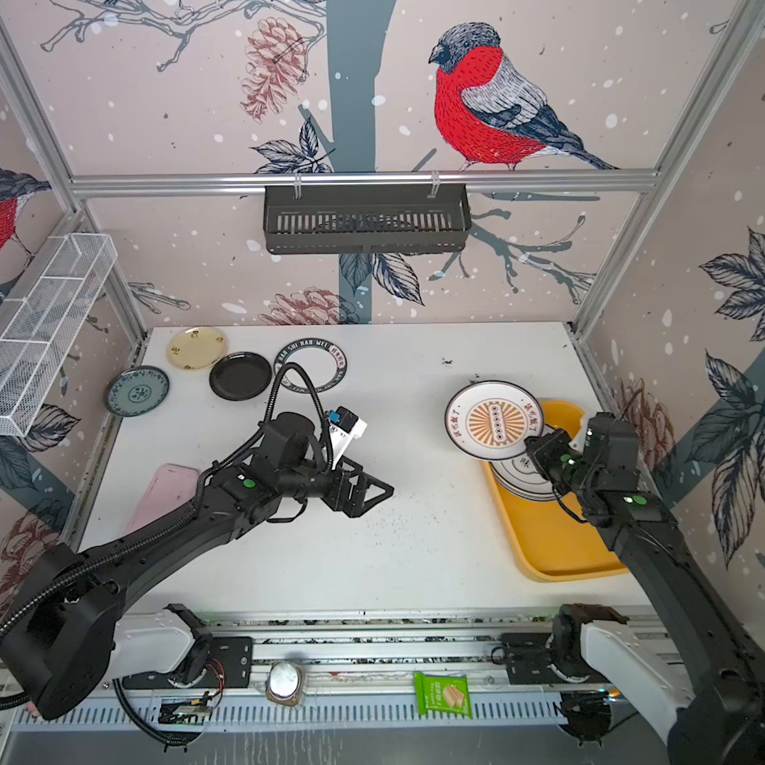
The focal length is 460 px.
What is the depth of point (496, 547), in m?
0.867
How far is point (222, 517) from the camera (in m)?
0.550
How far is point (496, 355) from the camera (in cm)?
117.7
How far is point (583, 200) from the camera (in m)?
0.999
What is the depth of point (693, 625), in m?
0.453
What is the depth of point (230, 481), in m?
0.605
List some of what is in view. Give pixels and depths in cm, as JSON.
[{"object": "black small plate", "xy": [242, 375], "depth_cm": 110.1}, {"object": "far green lettered rim plate", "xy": [337, 354], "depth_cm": 115.9}, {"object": "yellow small plate", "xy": [206, 347], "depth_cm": 118.5}, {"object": "black hanging wire basket", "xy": [435, 218], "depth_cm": 95.0}]
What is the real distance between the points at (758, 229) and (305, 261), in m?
0.836
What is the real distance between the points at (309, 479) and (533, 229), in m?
0.783
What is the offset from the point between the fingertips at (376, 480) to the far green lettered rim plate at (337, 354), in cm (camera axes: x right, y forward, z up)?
-6.4, 38.9, 22.1
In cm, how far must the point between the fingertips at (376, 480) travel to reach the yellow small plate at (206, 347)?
62.5
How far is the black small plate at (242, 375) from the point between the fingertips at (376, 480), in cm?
47.2
